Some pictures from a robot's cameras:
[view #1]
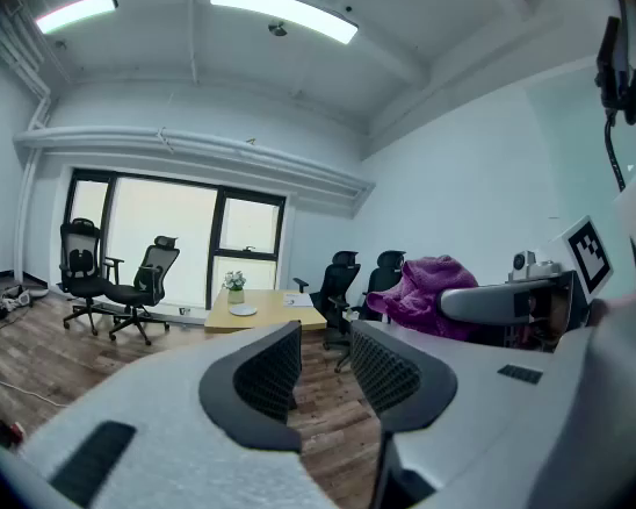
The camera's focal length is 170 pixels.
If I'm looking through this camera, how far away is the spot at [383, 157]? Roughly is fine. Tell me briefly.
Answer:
Maybe 2.1 m.
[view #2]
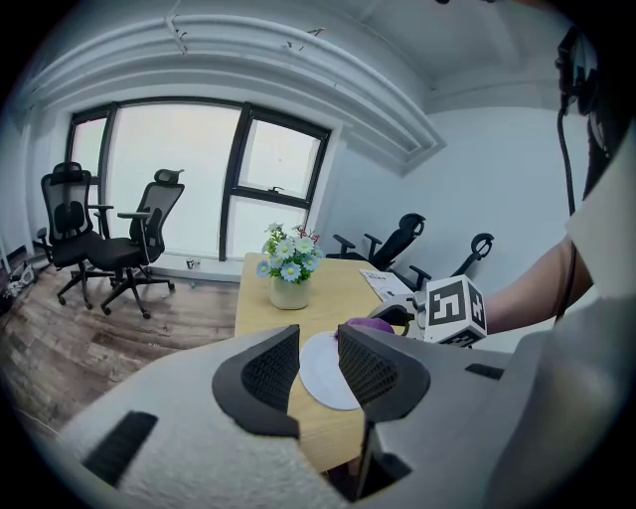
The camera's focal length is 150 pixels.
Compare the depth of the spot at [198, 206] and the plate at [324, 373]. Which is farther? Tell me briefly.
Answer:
I'd go with the spot at [198, 206].
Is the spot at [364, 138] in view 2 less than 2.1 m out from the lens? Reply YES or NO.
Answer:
YES
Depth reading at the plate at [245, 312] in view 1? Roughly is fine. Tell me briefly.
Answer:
Estimated at 0.9 m.
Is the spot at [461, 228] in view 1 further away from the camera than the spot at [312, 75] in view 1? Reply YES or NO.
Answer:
NO
